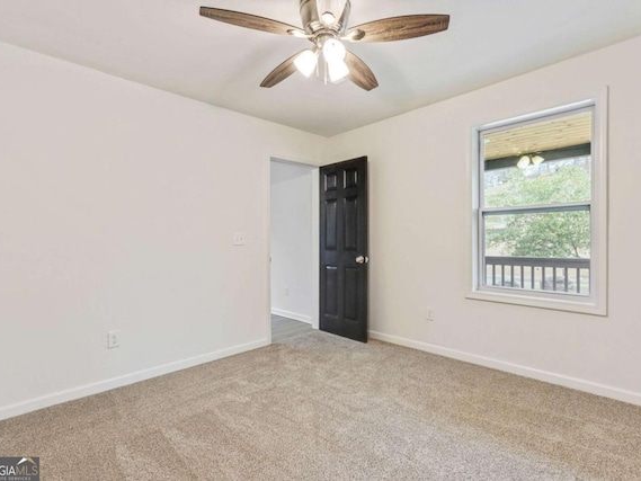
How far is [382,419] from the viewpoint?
214cm

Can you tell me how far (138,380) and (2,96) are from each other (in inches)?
85.4

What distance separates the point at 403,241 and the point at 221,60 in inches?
90.4

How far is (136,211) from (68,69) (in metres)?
1.07

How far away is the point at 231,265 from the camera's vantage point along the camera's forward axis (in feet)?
11.1

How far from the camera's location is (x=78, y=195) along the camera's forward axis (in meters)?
2.53

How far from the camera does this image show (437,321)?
331 centimetres

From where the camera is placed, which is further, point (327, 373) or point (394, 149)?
point (394, 149)

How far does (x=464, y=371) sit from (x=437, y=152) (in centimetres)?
197

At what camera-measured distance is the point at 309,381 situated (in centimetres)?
273

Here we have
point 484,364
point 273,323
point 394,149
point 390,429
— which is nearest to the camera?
point 390,429

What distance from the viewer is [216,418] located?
7.20 ft

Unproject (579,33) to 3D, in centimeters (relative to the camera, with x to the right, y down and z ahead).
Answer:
(163, -130, 215)

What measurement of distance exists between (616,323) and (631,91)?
5.11 feet

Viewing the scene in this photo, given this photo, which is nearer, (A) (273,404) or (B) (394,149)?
(A) (273,404)

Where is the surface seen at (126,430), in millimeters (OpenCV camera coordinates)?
(-1139, 1120, 2072)

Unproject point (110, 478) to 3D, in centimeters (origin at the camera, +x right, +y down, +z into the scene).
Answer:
(-99, 112, 166)

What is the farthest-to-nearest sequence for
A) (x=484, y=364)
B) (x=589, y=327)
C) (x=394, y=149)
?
(x=394, y=149), (x=484, y=364), (x=589, y=327)

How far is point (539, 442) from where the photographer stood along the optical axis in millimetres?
1891

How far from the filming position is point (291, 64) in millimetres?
2090

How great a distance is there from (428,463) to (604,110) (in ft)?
8.31

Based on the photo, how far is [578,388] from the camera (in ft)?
8.17
